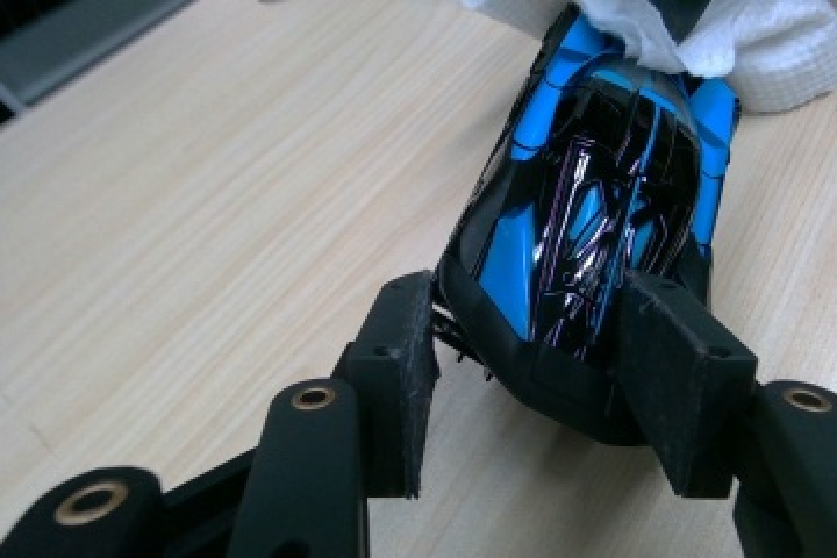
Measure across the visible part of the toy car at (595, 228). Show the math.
True size ≈ 5.6 cm
Edge pixels: (482, 174), (707, 281)
Size in pixels = sqrt((707 - 482)^2 + (281 - 174)^2) = 249 px
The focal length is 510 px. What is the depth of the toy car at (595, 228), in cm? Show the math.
Depth = focal length * true size / size in pixels = 510 * 5.6 / 249 = 11.5 cm
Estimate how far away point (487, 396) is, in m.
0.15
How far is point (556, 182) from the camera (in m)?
0.11
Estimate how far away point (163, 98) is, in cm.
31.0
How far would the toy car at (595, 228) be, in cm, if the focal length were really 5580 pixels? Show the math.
Depth = focal length * true size / size in pixels = 5580 * 5.6 / 249 = 125.5 cm
